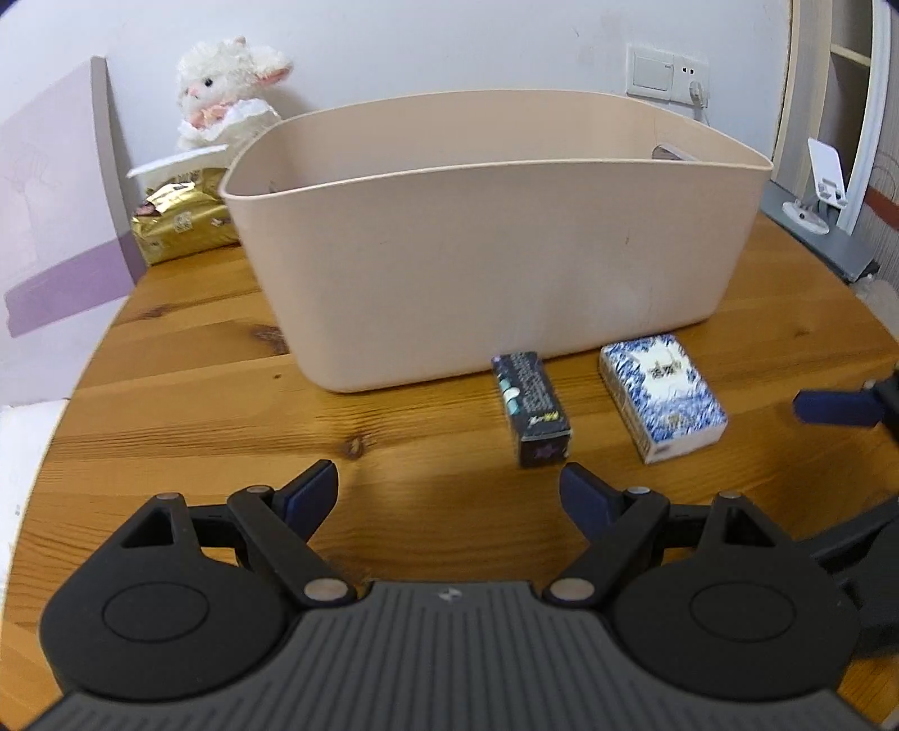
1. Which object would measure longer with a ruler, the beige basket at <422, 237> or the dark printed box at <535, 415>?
the beige basket
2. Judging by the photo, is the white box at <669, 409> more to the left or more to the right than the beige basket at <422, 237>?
right
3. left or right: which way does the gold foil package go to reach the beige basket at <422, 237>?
right
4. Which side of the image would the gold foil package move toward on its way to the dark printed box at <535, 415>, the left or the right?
right
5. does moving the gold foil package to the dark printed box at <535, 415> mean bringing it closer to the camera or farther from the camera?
closer
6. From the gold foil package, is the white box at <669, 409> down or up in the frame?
down
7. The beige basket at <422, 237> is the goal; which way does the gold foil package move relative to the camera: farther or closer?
closer
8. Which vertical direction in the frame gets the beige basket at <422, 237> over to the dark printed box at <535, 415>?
down
